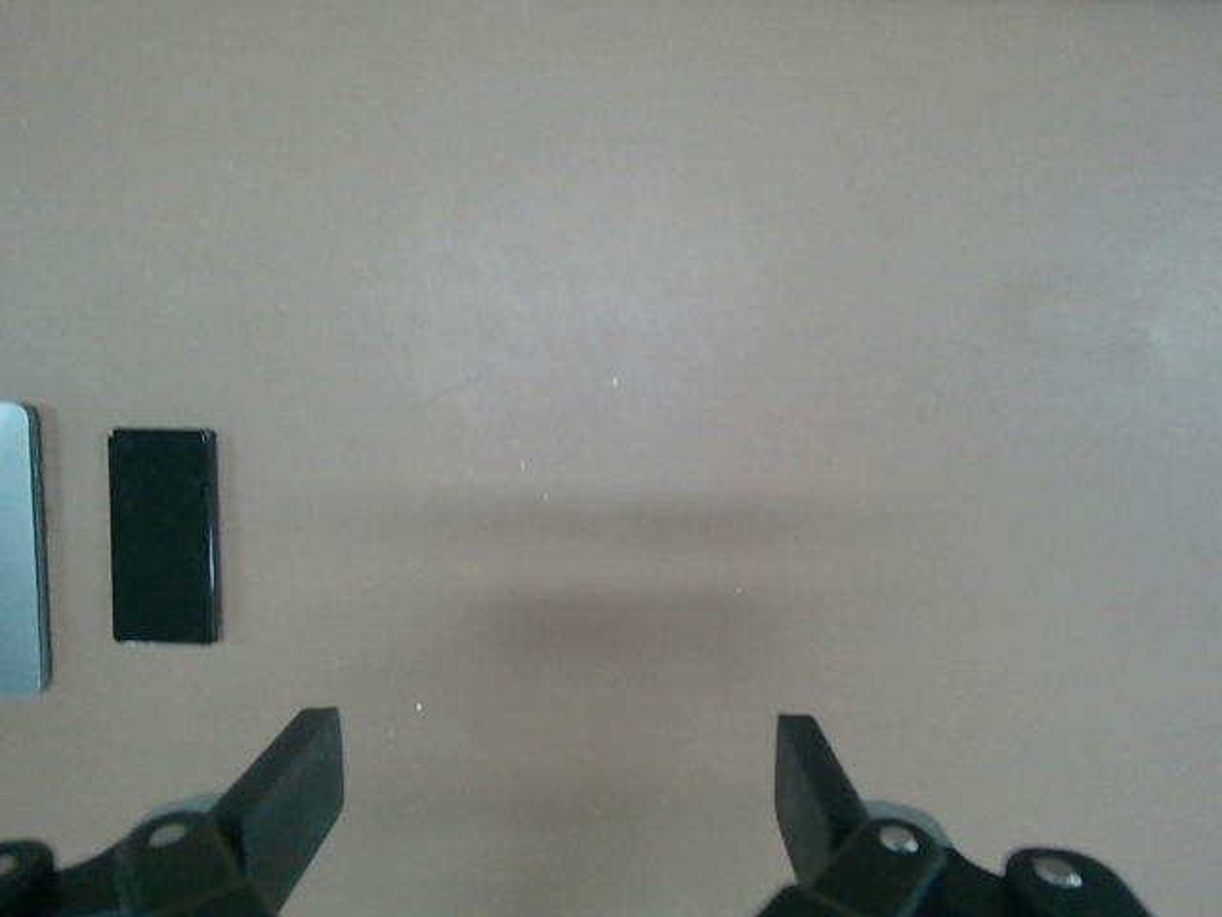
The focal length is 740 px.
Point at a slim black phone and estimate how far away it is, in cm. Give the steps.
Pixel: (163, 469)
Edge pixels: (162, 431), (166, 641)
Span in pixels = sqrt((166 - 162)^2 + (641 - 431)^2) = 210 px
True span ≈ 15.4 cm
Depth = focal length * true span / span in pixels = 740 * 15.4 / 210 = 54.3 cm
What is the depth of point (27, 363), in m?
0.518
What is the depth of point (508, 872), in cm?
57.1
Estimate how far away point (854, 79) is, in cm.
52.5
